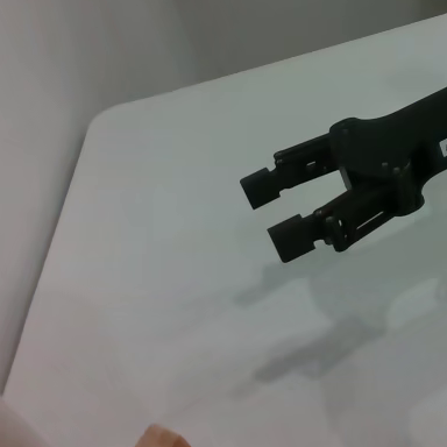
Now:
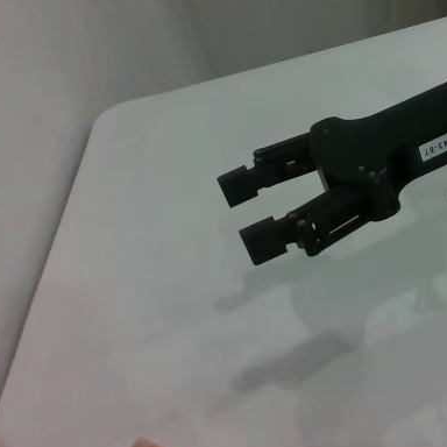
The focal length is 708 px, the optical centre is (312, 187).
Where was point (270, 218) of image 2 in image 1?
[297, 216]
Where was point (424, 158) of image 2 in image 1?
[445, 154]
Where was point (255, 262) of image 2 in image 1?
[284, 259]
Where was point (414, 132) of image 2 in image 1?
[435, 128]
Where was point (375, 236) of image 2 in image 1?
[392, 230]
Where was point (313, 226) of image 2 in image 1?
[340, 223]
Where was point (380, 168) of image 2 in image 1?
[403, 163]
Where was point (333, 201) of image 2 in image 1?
[358, 198]
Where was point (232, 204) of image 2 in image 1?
[255, 205]
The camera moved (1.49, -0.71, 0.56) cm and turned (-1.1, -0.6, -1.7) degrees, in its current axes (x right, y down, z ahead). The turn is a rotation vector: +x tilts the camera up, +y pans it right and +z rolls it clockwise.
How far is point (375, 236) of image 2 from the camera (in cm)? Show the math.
In image 1: (392, 230)
Lens distortion: small
With the camera's turn undone = (392, 230) rotated by (1.1, 0.6, 1.7) degrees = (398, 219)
Shift in x = 398 - 375 = 23 px
Pixels from centre = 398 - 312 = 86 px
Depth = (focal length * move right - pixels from centre * move ahead) / shift = (708 * 1.49 - 86 * 0.56) / 23 = (1054.92 - 48.16) / 23 = 1006.76 / 23 = 43.8 cm
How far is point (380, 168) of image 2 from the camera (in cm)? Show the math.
In image 1: (403, 163)
Lens distortion: small
With the camera's turn undone = (403, 163) rotated by (1.1, 0.6, 1.7) degrees = (411, 152)
Shift in x = 411 - 380 = 31 px
Pixels from centre = 411 - 312 = 99 px
Depth = (focal length * move right - pixels from centre * move ahead) / shift = (708 * 1.49 - 99 * 0.56) / 31 = (1054.92 - 55.44) / 31 = 999.48 / 31 = 32.2 cm
